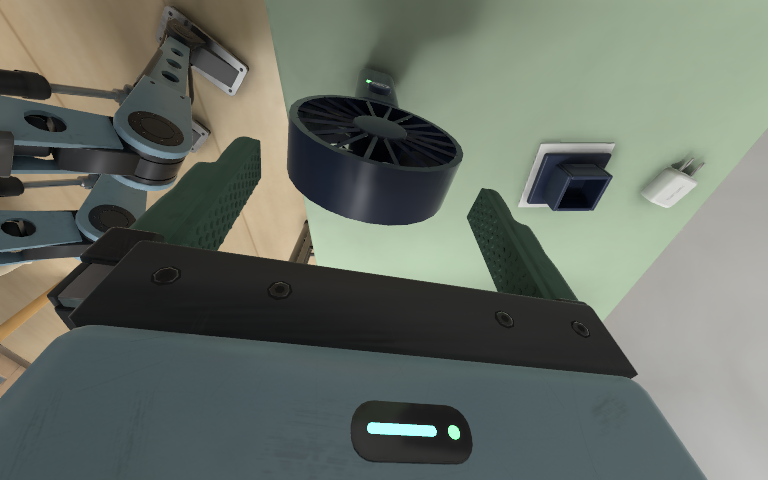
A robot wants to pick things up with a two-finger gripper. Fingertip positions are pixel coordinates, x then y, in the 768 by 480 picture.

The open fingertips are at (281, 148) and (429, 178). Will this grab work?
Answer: No

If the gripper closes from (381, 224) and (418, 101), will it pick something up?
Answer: Yes

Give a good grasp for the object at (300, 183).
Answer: [[357, 80], [359, 223]]

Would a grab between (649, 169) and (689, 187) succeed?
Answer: Yes

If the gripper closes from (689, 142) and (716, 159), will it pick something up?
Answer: No

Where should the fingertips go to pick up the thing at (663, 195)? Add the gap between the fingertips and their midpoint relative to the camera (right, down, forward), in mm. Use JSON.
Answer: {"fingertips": [[645, 203], [699, 150]], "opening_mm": 78, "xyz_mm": [367, -78, 374]}

